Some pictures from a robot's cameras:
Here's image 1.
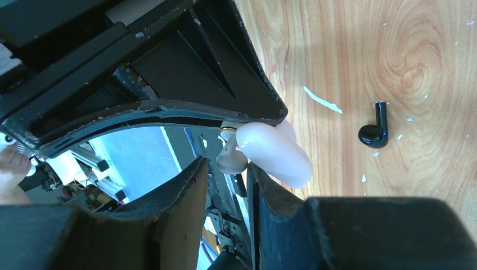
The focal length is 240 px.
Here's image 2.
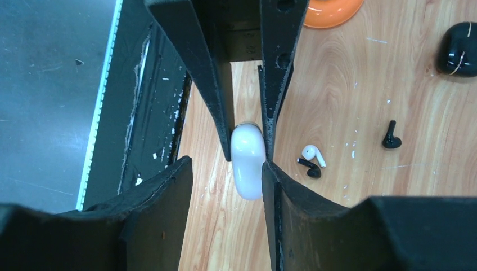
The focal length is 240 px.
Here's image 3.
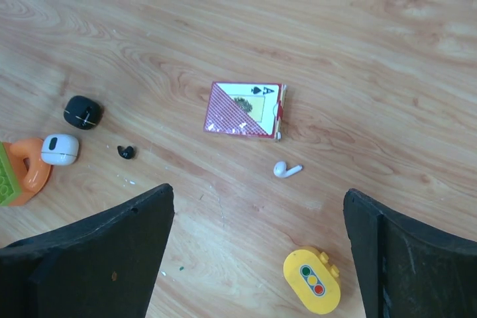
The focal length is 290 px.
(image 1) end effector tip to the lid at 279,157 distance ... 3.9 cm
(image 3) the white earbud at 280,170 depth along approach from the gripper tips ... 11.2 cm
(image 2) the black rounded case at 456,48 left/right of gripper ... right
